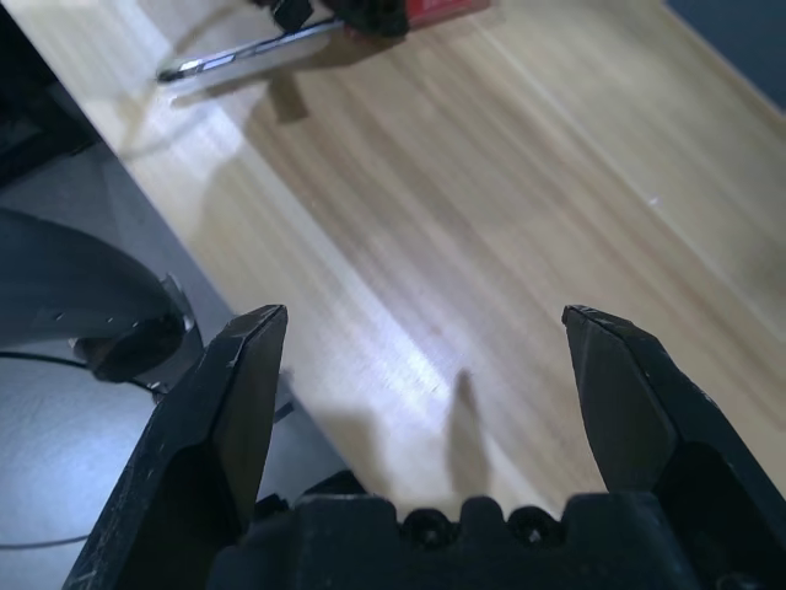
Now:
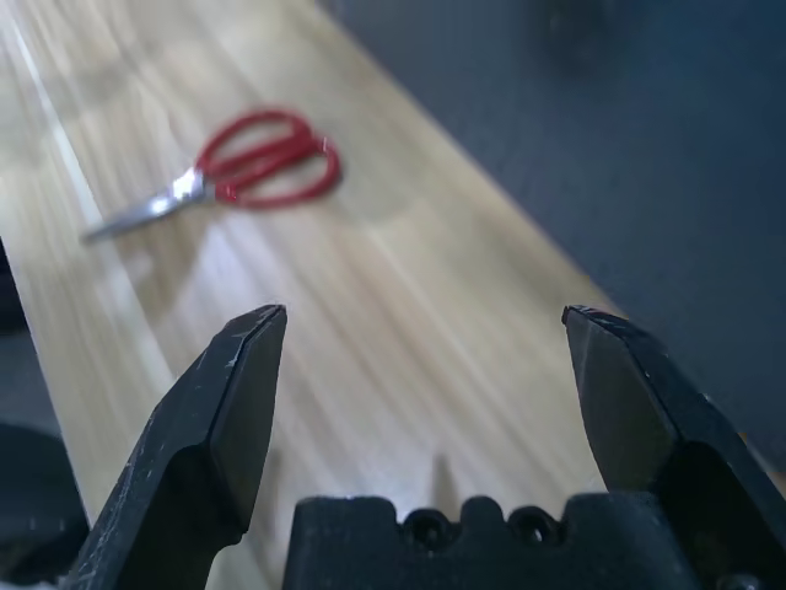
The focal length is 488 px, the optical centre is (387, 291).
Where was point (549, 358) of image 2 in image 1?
[616, 75]
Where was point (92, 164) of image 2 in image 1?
out of view
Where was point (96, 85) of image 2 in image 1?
out of view
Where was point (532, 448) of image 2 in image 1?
[605, 158]
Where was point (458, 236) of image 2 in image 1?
out of view
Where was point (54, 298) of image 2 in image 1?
[91, 62]
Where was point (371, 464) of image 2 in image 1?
[453, 185]
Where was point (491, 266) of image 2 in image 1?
out of view
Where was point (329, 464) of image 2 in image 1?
[413, 189]
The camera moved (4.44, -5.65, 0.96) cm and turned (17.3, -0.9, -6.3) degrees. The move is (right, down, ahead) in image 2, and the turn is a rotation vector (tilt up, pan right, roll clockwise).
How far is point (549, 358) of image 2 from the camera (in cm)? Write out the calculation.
Match in image 1: (616, 75)
Lens distortion: small
With the camera's turn undone = (616, 75) rotated by (-17.3, 0.9, 6.3) degrees = (621, 258)
Shift in y = 258 - 358 = -100 px
Pixels from centre = 258 - 291 = -33 px
Depth = (focal length * move down - pixels from centre * move ahead) / shift = (488 * (-5.65) - (-33) * 0.96) / (-100) = (-2757.2 - (-31.68)) / (-100) = -2725.52 / (-100) = 27.3 cm
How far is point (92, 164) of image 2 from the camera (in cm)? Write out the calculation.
Match in image 1: out of view, so can't triangulate
Depth by eye: about 31.5 cm
